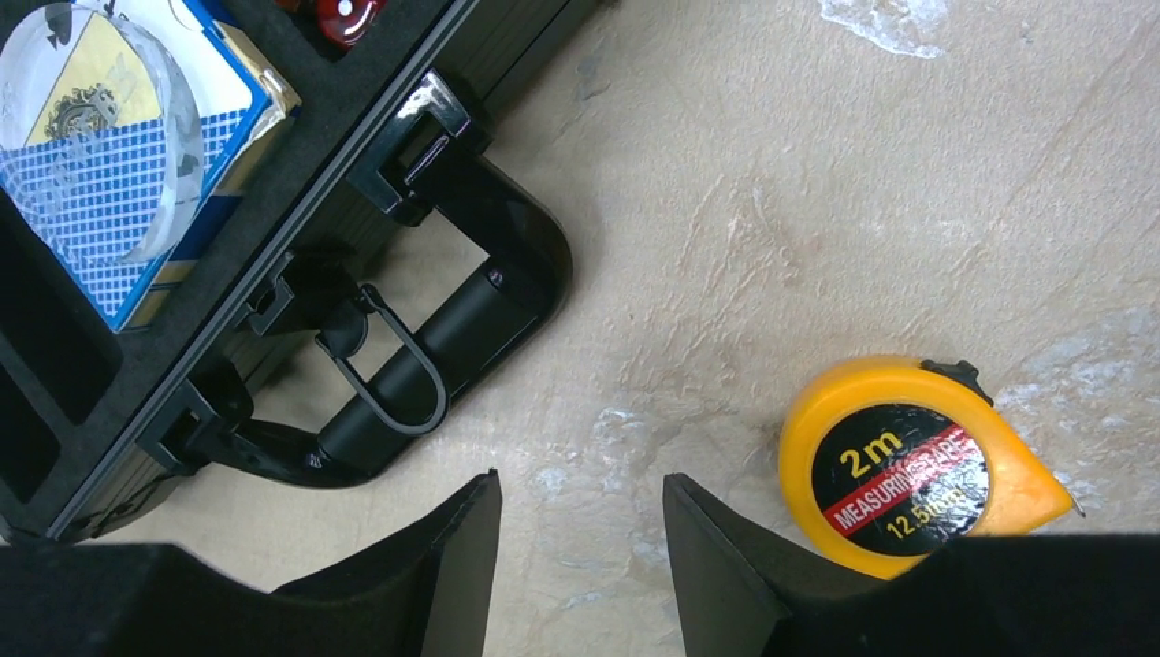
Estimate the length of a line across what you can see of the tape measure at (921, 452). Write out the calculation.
True size ≈ 5.4 cm
Opposite edges: (785, 498), (1006, 424)
Size in the image = √((1006 − 785)² + (498 − 424)²) = 233 px
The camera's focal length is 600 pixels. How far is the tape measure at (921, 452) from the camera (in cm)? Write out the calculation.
Distance from the camera = focal length × true size / size in the image = 600 × 5.4 / 233 = 13.9 cm
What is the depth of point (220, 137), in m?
0.147
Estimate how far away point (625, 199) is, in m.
0.179
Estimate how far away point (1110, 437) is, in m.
0.148
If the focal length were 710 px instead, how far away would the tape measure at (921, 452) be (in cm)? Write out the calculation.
Distance from the camera = focal length × true size / size in the image = 710 × 5.4 / 233 = 16.5 cm
